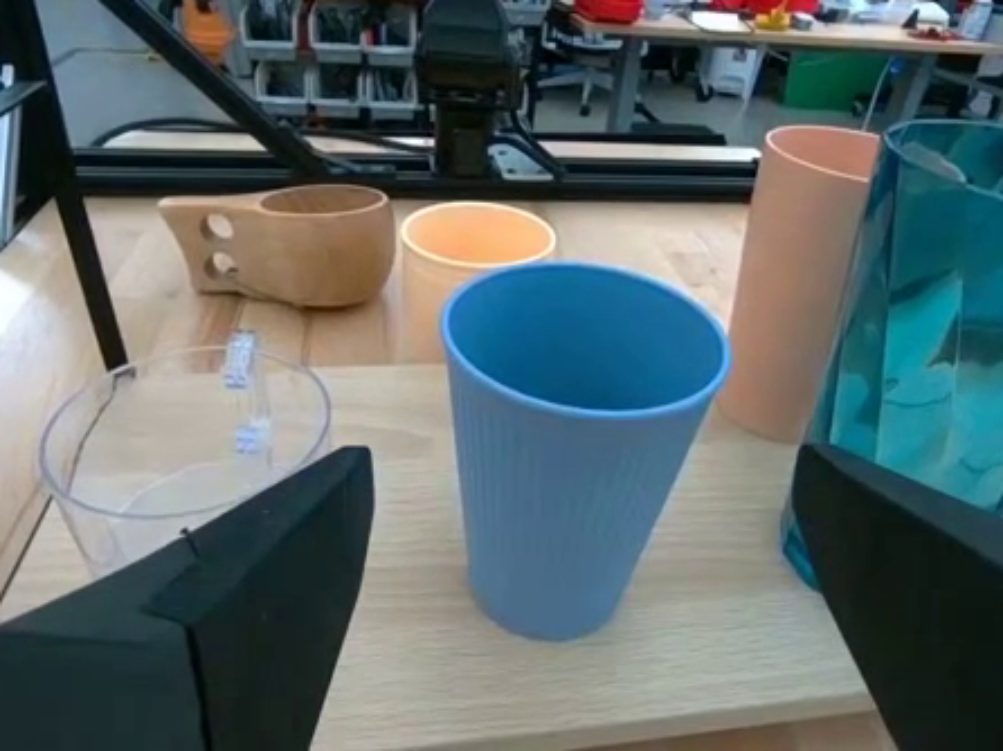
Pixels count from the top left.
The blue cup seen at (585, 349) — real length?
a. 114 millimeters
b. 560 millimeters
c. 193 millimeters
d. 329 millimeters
a
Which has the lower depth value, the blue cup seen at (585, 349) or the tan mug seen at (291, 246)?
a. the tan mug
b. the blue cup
b
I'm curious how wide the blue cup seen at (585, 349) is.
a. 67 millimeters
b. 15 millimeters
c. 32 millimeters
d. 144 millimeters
a
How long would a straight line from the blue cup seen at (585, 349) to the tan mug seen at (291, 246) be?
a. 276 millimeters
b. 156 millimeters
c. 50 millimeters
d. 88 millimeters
a
